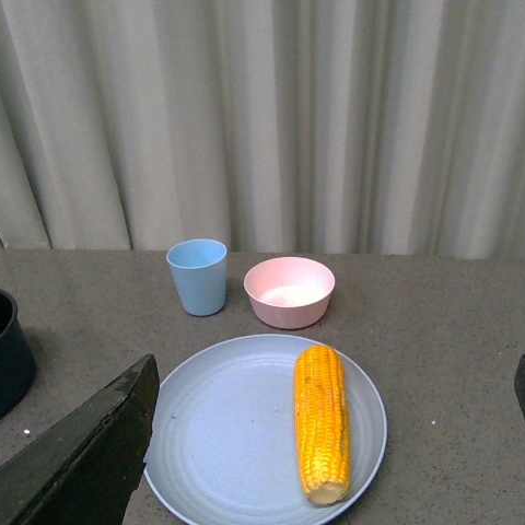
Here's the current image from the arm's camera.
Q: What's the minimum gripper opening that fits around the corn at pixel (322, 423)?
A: 4.5 centimeters
